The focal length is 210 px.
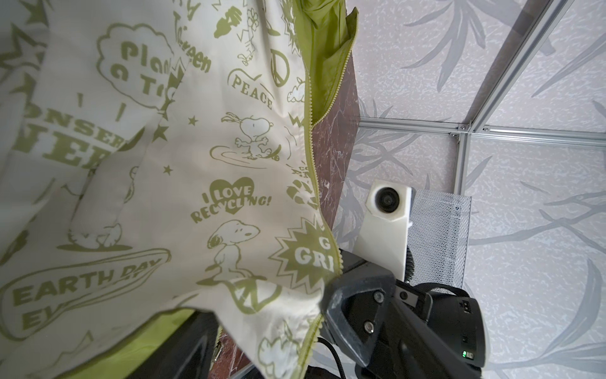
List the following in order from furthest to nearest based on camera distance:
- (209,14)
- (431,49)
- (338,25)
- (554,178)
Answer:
(554,178)
(431,49)
(338,25)
(209,14)

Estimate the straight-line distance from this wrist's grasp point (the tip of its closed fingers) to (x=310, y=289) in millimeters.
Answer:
21

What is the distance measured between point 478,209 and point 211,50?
84.5 cm

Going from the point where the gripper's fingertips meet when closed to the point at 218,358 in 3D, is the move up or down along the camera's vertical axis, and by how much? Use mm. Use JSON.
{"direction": "down", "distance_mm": 165}

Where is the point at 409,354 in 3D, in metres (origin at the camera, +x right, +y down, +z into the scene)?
(0.041, 0.060, 0.082)

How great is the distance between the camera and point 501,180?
69.1 cm

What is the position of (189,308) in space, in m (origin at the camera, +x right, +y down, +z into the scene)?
(-0.043, 0.042, 0.081)

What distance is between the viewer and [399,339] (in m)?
0.09

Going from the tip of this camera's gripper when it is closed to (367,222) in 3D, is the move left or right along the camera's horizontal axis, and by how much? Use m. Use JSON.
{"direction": "right", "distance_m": 0.065}

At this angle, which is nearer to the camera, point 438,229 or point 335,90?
point 335,90

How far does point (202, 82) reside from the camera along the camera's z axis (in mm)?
167

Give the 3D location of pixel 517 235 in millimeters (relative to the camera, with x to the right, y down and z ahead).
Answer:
(646, 132, 638)

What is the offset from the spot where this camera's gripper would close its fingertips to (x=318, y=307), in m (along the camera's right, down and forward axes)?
(0.010, 0.010, 0.023)

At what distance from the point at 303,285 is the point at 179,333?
0.06 meters

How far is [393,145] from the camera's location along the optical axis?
0.84m

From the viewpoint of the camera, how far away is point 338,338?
0.14 meters

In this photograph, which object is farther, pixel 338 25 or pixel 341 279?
pixel 338 25

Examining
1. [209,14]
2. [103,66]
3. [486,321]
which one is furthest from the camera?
[486,321]

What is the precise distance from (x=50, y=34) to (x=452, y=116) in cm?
91.7

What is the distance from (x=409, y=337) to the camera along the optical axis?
0.265 ft

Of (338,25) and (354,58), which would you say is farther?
(354,58)

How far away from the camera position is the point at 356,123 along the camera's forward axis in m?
0.78

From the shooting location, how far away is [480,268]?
64.2cm

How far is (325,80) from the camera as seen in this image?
36.4 centimetres

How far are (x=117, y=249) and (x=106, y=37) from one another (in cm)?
10.4

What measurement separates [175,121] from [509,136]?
95.7 centimetres

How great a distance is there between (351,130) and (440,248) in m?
0.46
